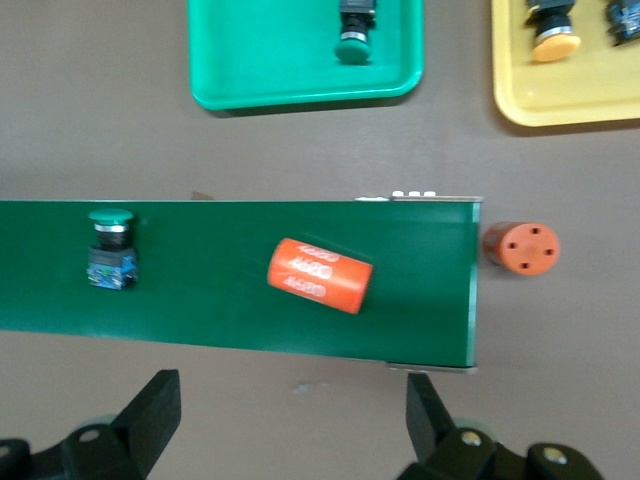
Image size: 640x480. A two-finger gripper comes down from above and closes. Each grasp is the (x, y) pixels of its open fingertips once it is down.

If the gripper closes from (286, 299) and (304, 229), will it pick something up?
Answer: Yes

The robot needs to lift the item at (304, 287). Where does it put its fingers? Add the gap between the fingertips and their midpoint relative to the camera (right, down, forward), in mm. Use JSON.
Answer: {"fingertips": [[310, 307], [332, 238]], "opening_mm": 67, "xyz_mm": [-1, 29, 360]}

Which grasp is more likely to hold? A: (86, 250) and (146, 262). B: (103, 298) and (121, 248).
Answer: A

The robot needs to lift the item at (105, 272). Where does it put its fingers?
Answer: [[85, 250], [146, 246]]

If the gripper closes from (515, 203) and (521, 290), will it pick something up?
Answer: Yes

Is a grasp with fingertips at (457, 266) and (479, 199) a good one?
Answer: No

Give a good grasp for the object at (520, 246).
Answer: [[507, 280], [528, 211]]

